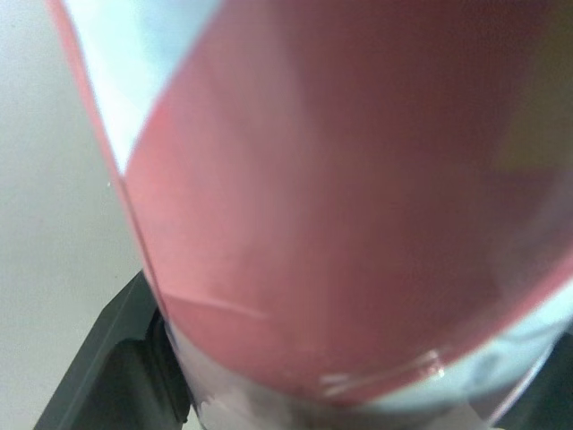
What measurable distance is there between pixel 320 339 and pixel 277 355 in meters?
0.01

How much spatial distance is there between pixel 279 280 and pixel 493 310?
0.08 metres

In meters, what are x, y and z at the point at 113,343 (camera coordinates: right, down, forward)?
(-0.032, 0.023, 0.064)

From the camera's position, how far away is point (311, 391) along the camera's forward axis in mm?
79

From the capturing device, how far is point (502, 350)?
120 millimetres

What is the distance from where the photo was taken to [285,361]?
7.8 cm

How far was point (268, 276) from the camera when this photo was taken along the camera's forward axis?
106 millimetres

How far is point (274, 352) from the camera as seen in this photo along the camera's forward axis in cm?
8.0

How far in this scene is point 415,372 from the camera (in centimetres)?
8.3

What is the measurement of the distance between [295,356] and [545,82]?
0.13 m

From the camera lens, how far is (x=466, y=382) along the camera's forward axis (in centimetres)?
7.6

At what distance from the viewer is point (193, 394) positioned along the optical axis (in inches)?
3.30

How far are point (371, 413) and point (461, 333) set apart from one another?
0.180 feet

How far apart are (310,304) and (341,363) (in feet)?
0.06

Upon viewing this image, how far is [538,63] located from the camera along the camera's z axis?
123 millimetres

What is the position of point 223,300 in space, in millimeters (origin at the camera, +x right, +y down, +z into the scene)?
(-17, 23, 94)

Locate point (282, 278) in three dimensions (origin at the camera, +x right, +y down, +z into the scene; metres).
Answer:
(-0.001, 0.019, 0.106)
